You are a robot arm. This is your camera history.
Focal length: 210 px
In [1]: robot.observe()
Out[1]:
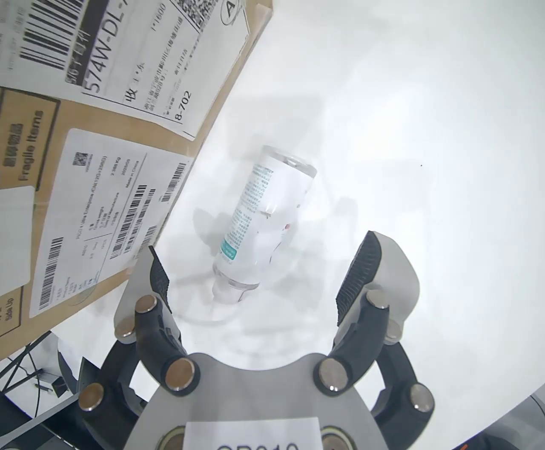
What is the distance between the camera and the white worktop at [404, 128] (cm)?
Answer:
13.8cm from the camera.
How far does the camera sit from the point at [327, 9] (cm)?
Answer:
It's 12.6cm away.
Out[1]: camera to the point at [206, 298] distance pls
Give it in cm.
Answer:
Somewhere near 20.0cm.
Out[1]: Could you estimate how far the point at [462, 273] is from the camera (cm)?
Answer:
Around 15.7cm.
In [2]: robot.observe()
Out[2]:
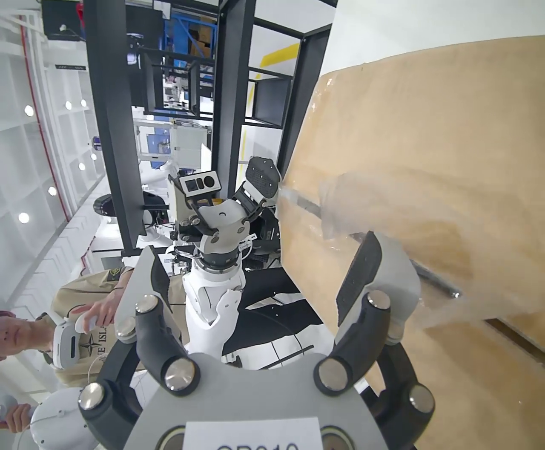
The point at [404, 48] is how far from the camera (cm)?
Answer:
About 27.3cm.
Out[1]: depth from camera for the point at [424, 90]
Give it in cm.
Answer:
It's roughly 12.9cm from the lens.
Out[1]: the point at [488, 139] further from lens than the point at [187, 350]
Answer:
no
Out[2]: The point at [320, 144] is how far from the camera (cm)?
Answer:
The point at [320, 144] sits about 20.4cm away.
